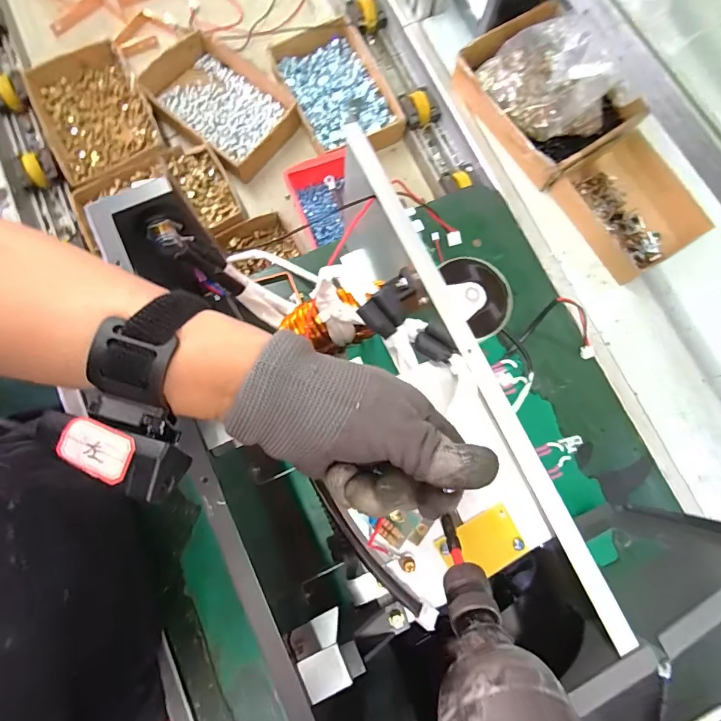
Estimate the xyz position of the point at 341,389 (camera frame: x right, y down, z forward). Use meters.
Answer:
(-0.009, 0.014, 0.206)

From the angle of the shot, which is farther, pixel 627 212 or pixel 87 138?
pixel 87 138

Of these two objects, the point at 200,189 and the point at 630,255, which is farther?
the point at 200,189

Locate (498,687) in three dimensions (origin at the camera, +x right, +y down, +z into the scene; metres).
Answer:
(0.039, 0.092, 0.119)

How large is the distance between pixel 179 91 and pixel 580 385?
75.6 cm

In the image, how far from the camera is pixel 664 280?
57.3cm

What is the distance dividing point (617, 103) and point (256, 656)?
2.694 ft

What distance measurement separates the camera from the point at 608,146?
1.932 feet

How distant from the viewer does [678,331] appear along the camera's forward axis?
0.564m

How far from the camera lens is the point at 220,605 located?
47.6 centimetres

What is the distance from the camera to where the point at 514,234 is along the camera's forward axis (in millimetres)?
578

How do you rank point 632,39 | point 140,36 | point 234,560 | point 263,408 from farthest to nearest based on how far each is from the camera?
point 140,36 > point 632,39 > point 234,560 > point 263,408

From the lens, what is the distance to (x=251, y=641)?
1.535ft

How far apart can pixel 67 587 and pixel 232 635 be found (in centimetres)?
28.5

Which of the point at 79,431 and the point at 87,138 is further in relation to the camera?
the point at 87,138

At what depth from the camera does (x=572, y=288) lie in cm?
57.3

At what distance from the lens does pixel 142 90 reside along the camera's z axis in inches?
26.38

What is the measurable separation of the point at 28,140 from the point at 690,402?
1.026 metres

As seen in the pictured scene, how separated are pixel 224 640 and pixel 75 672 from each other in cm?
26.8

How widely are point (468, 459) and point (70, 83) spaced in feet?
2.768

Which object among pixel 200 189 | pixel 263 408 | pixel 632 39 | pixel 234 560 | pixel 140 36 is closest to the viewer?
pixel 263 408

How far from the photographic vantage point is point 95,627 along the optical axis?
272 millimetres

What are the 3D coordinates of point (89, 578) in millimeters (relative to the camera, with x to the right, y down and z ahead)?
(-175, 141, 277)
